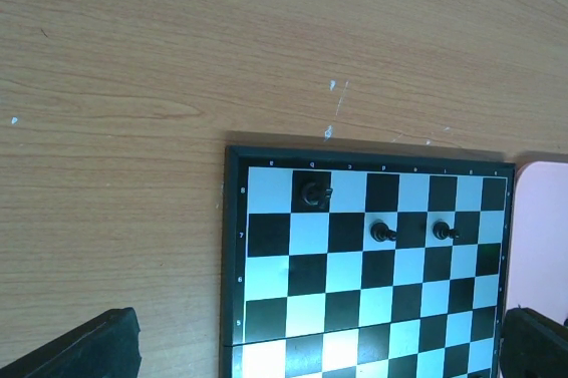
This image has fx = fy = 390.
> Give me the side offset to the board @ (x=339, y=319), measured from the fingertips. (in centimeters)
right: 1.6 cm
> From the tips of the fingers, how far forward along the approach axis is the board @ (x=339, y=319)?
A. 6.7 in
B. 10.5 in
A
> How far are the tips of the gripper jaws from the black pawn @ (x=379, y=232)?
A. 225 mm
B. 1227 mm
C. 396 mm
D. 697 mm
A
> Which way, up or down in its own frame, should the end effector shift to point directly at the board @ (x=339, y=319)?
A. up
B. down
B
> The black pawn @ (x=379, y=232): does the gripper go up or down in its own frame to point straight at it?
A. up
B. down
B
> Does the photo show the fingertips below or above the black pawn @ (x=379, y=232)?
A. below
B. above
A
